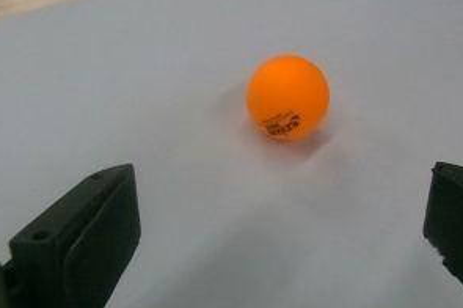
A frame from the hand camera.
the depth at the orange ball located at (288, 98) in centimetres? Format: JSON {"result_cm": 14.8}
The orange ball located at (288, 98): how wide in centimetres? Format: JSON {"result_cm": 3.8}
